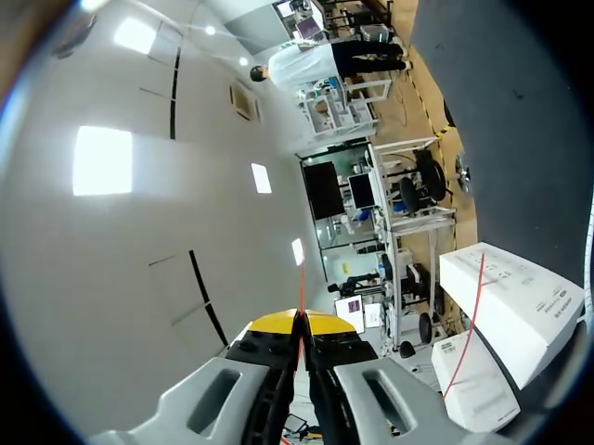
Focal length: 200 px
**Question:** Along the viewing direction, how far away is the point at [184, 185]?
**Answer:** approx. 1.84 metres

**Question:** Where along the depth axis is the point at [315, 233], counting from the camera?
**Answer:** approx. 6.21 metres

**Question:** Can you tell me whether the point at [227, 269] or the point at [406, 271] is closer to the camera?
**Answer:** the point at [227, 269]

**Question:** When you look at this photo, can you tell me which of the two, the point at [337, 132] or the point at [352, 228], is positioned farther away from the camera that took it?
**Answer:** the point at [337, 132]

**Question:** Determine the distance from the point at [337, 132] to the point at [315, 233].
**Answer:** approx. 3.19 metres

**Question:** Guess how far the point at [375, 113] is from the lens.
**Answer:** approx. 3.50 metres

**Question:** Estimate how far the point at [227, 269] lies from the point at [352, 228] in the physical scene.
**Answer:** approx. 2.02 metres

